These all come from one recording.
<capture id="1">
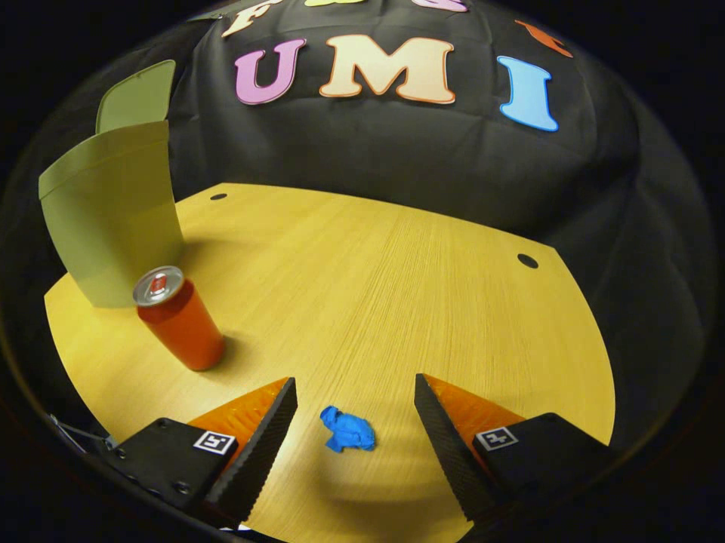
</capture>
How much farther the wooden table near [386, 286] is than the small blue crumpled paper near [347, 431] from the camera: 5.8 inches.
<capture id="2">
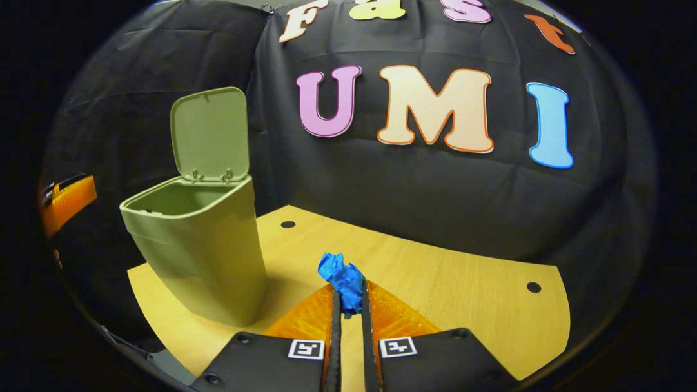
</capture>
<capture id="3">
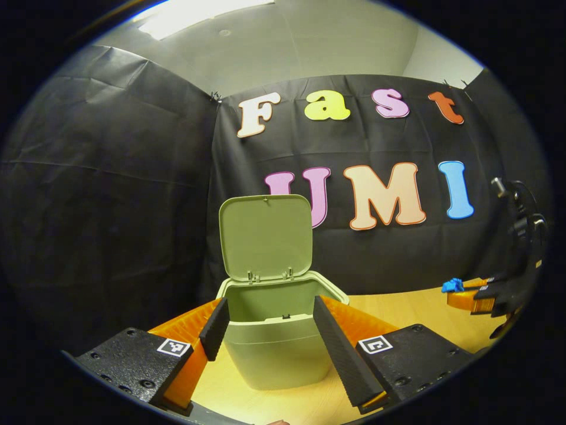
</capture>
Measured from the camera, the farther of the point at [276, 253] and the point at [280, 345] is the point at [276, 253].
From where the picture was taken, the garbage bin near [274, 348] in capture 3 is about 8.4 inches away.
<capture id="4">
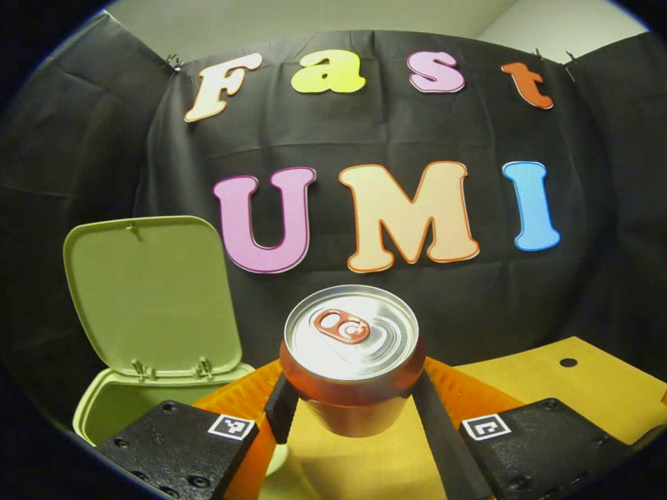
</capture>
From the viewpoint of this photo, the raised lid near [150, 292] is 8.5 inches away.
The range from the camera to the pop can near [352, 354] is 3.7 inches.
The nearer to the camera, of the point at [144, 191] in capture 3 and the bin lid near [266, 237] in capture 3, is the bin lid near [266, 237] in capture 3.
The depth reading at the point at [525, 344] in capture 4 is 21.7 inches.
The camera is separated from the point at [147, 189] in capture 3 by 21.4 inches.
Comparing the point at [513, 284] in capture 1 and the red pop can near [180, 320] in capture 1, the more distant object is the point at [513, 284] in capture 1.
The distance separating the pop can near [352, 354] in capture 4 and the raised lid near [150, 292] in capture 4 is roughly 9.1 inches.
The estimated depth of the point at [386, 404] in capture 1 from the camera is 6.5 inches.
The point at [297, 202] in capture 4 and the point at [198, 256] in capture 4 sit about 16.9 inches from each other.
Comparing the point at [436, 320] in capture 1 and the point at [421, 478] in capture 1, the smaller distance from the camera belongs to the point at [421, 478] in capture 1.
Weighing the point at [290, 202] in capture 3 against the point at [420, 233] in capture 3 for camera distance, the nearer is the point at [290, 202] in capture 3.
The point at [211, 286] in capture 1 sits 10.2 inches from the camera.
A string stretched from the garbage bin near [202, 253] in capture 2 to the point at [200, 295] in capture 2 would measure 4.3 inches.
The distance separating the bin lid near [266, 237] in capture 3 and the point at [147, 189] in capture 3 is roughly 20.0 inches.
